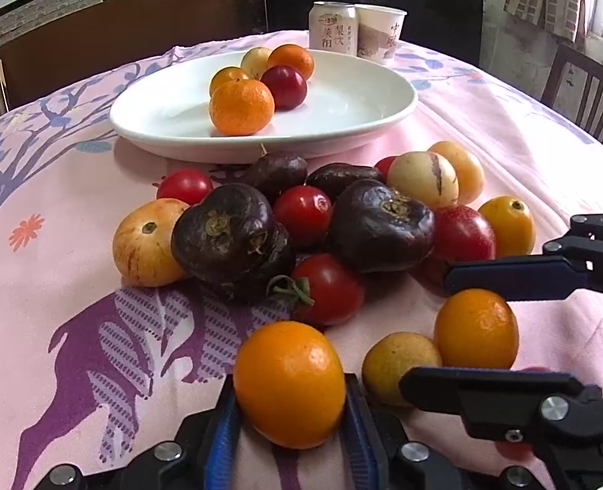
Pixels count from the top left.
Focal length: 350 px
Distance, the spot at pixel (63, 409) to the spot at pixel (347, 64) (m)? 0.385 metres.
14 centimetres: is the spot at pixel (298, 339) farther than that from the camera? No.
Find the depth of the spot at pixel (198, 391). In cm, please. 12.2 centimetres.
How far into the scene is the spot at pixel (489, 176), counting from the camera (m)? 0.237 metres.
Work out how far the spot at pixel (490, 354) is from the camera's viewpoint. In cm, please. 10.9 centimetres.
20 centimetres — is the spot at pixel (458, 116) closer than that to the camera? No.
